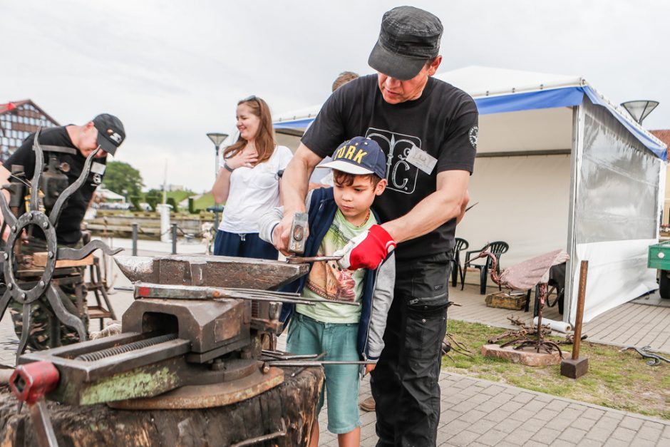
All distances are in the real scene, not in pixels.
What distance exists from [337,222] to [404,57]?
706mm

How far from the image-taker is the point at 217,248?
3.44 meters

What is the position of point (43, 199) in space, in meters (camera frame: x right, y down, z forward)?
(-1.27, -0.11, 2.27)

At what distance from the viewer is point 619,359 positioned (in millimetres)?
5133

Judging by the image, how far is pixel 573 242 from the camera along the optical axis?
19.6ft

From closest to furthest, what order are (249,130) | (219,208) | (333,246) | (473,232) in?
(333,246) → (249,130) → (473,232) → (219,208)

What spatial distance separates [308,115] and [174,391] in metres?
6.47

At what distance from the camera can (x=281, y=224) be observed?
1732 millimetres

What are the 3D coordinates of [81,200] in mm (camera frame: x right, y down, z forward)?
(-1577, -142, 3230)

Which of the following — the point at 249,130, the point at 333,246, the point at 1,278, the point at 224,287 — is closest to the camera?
the point at 224,287

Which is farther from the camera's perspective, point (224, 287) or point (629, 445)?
point (629, 445)

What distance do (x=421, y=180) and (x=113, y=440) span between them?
144cm

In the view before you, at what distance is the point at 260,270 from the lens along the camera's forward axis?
1.45 m

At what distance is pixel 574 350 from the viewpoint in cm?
448

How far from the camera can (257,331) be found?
135 cm

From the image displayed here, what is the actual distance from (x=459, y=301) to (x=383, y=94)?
672 centimetres

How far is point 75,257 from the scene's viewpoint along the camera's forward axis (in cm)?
195

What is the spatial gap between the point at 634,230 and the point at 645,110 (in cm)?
202

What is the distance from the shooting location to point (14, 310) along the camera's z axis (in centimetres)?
301

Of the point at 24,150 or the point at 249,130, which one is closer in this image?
the point at 24,150

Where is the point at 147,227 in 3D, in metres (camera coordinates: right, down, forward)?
(-8.32, 0.16, 23.08)

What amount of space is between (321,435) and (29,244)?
1.94m

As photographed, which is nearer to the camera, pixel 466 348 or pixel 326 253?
pixel 326 253
